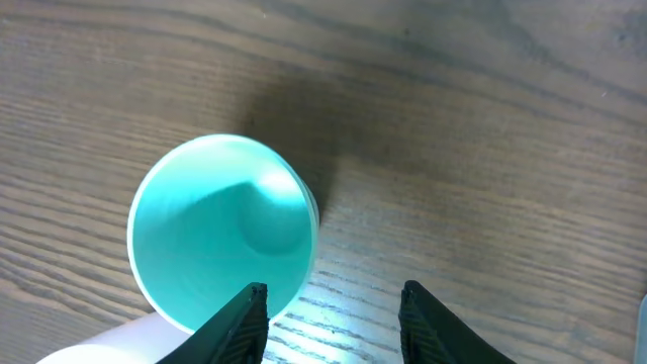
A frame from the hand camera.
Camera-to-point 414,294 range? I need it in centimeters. 7.8
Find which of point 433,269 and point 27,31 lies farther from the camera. point 27,31
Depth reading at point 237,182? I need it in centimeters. 19.8
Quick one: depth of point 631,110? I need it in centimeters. 19.0
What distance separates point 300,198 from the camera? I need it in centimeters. 20.7
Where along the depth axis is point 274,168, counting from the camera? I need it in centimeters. 20.6
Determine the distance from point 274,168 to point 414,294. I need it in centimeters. 14.3
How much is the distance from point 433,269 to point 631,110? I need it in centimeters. 14.8
